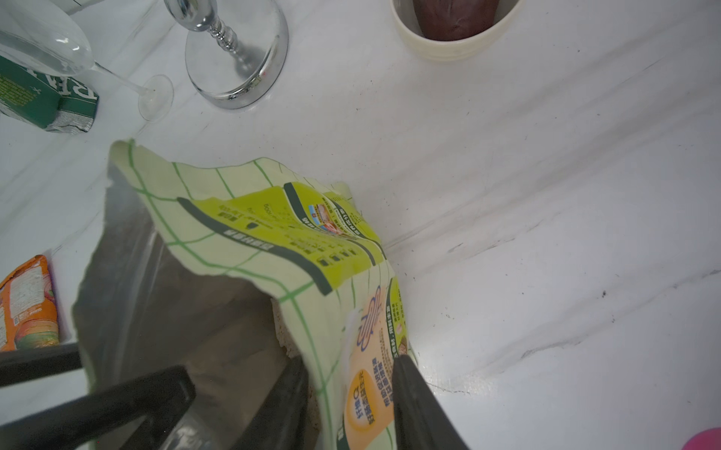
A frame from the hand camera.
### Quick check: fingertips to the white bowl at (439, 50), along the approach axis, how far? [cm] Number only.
19.5

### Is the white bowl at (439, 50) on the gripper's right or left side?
right

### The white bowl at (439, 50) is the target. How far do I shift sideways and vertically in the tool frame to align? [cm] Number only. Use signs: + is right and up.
[7.4, 11.7]

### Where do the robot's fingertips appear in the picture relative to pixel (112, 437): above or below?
above

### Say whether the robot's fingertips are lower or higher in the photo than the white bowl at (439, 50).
lower

